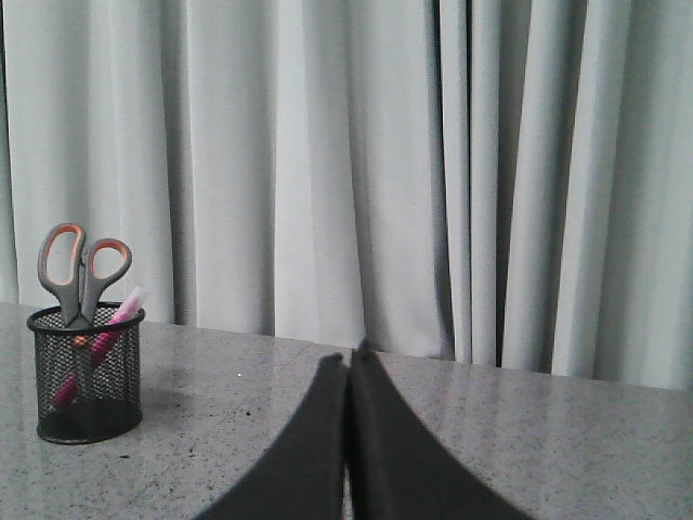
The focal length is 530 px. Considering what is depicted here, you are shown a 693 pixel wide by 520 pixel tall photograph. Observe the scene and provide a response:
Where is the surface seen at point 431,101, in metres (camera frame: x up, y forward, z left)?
(0.182, 0.656, -0.100)

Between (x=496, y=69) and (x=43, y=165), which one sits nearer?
(x=496, y=69)

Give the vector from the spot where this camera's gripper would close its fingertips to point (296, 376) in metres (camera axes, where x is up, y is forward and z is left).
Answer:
(-0.111, 0.476, 0.062)

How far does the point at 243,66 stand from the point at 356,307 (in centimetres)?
35.1

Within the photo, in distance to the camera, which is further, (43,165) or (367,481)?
(43,165)

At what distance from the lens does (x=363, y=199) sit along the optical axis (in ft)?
2.337

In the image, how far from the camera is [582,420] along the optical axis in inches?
20.33

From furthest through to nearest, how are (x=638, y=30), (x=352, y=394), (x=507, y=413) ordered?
(x=638, y=30), (x=507, y=413), (x=352, y=394)

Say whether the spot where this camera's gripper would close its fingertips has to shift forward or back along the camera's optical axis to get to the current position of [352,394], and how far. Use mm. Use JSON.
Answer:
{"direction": "back", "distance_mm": 24}

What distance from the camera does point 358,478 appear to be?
81mm

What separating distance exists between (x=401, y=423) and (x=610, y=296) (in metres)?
0.642

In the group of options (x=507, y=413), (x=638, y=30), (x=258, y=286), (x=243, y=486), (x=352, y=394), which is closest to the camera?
(x=243, y=486)

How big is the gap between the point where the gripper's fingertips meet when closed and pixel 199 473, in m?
0.326

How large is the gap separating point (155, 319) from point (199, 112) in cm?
30.6

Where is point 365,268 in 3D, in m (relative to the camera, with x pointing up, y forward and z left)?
(-0.026, 0.720, -0.020)

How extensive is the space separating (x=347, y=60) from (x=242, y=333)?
39.6cm

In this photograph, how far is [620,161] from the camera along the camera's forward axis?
2.047ft

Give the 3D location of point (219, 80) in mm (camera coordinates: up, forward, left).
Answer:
(220, 697, 172)

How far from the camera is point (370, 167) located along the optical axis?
2.324ft

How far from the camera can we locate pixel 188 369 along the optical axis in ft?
1.948

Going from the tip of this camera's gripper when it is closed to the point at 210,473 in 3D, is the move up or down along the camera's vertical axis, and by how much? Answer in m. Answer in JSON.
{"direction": "down", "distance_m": 0.134}

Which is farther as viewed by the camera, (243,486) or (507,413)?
(507,413)

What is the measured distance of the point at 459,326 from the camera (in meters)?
0.674

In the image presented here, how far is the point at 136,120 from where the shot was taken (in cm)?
72.1

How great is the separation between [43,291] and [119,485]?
561 mm

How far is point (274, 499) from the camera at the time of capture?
0.064 meters

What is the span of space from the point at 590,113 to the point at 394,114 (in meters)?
0.229
